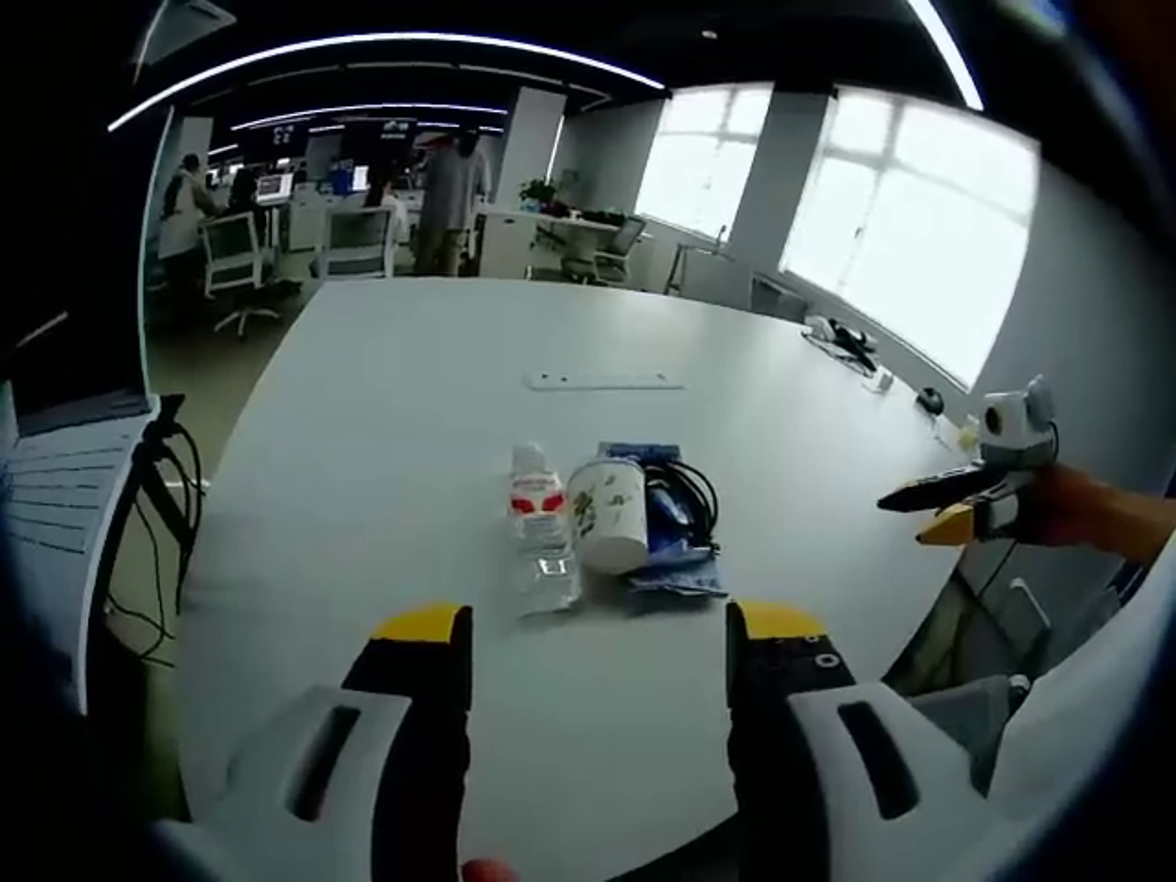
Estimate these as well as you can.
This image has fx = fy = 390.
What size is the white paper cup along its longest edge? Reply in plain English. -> Physically, the white paper cup is about 3.8 in in length.
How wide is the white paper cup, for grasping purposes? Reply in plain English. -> The width across the white paper cup works out to 2.3 in.
